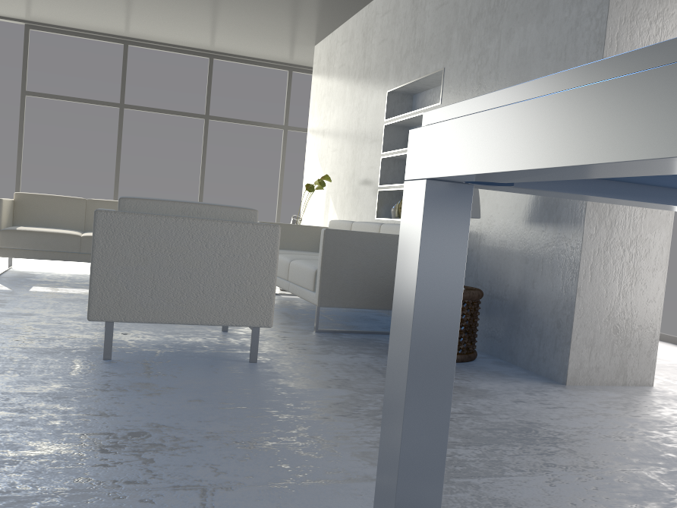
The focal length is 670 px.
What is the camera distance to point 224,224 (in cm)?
276

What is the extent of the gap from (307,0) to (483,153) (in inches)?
202

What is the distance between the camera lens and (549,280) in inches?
124

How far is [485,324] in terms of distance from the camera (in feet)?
11.9

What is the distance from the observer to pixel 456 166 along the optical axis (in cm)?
117

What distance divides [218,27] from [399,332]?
20.3 ft

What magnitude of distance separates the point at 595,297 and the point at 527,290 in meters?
0.38

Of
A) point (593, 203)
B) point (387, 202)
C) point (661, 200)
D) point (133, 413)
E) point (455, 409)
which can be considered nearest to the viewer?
point (661, 200)

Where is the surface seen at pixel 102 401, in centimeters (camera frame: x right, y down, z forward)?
(-74, 46, 209)

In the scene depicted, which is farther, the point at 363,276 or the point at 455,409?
the point at 363,276

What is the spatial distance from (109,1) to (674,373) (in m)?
5.63

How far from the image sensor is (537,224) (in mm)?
3265

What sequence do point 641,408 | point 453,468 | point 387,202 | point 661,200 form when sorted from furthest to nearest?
1. point 387,202
2. point 641,408
3. point 453,468
4. point 661,200

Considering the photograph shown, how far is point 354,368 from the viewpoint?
9.60 ft

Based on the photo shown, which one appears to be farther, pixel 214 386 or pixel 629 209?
pixel 629 209

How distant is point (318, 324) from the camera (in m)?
3.81

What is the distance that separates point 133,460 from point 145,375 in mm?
872

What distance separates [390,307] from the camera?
389cm

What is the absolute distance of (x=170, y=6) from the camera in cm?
629

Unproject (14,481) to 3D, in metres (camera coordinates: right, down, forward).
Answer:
(-0.70, 0.49, 1.44)

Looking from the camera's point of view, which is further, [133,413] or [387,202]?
[387,202]

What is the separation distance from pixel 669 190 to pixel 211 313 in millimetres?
1850

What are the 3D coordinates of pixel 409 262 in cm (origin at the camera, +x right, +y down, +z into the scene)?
(14, 2, 132)
